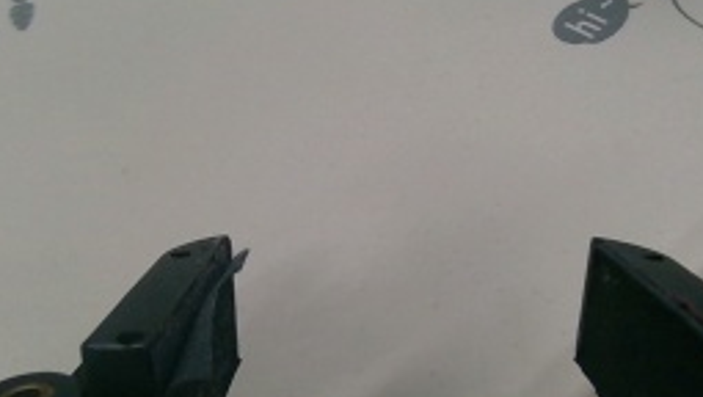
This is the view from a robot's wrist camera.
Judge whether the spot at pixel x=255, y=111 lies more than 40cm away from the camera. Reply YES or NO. NO
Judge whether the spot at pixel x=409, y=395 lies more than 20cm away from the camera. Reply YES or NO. NO
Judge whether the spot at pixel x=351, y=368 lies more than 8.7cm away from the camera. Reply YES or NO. YES
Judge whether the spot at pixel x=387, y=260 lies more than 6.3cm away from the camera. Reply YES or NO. YES
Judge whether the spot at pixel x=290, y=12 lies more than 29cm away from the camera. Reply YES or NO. NO
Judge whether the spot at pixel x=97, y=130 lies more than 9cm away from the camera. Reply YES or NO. YES
